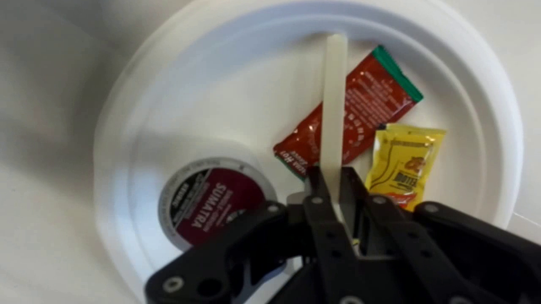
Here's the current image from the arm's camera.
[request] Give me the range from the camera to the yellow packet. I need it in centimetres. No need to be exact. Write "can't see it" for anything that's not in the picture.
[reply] 16
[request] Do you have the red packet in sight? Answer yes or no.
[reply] yes
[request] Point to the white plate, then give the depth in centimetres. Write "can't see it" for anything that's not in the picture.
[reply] x=501, y=127, 16 centimeters
